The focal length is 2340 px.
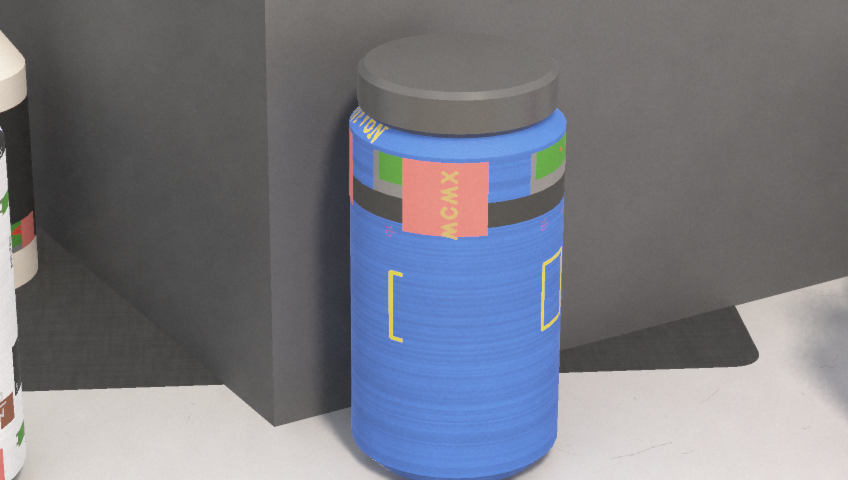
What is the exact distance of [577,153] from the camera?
839 mm

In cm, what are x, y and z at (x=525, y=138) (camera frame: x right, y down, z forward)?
(3.2, -3.2, 72.9)

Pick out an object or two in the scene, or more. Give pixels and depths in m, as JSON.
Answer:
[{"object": "jar", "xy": [456, 255], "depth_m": 0.733}]

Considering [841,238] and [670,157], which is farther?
[841,238]

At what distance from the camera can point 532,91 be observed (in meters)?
0.725

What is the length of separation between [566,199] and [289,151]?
11.9 cm

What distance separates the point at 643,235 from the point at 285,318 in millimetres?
150

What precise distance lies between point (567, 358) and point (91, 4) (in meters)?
0.222

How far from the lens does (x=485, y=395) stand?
0.753 m

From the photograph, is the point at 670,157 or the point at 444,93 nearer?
the point at 444,93

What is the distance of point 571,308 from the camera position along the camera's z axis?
0.862 meters

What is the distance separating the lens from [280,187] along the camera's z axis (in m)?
0.778

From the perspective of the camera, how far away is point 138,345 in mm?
869

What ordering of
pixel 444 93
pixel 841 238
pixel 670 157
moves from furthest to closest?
pixel 841 238, pixel 670 157, pixel 444 93

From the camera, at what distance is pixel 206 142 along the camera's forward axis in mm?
812

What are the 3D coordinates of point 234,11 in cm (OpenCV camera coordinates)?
(-6.2, -7.5, 77.2)

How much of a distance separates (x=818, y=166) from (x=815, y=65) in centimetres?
4.2

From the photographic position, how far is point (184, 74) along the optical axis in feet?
2.679
